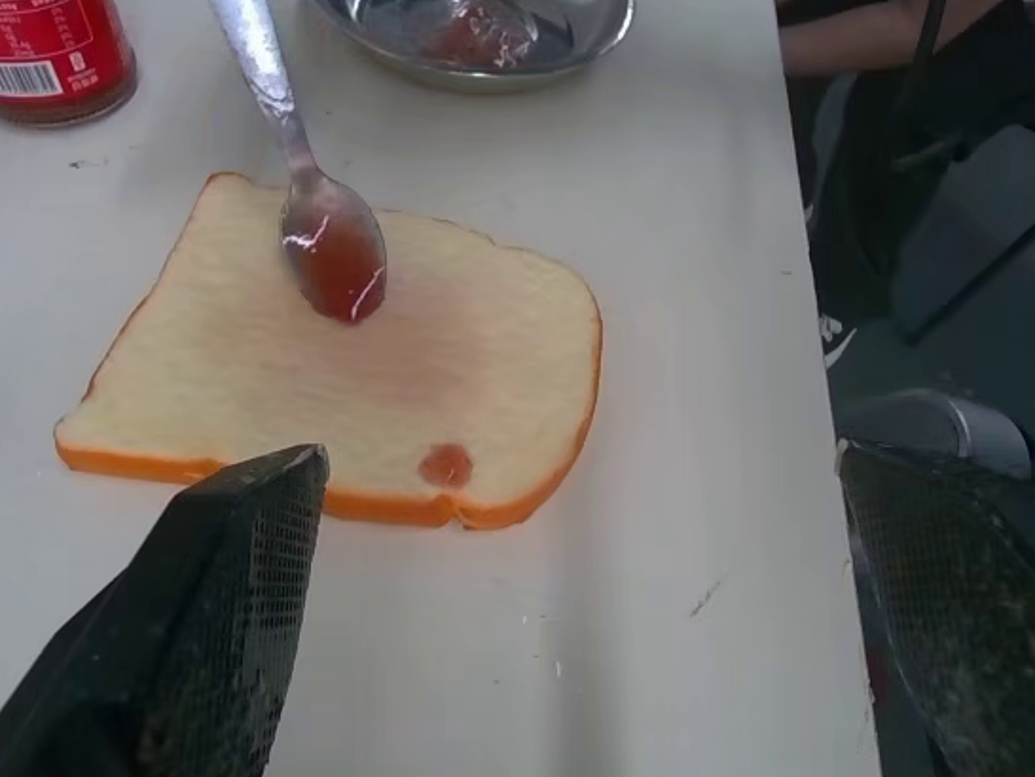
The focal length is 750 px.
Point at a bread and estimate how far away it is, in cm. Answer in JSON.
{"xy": [467, 378], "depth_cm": 21.2}
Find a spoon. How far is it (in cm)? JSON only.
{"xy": [330, 235], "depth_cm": 20.5}
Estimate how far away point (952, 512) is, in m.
0.08
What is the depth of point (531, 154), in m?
0.29
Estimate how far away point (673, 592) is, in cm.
19.7
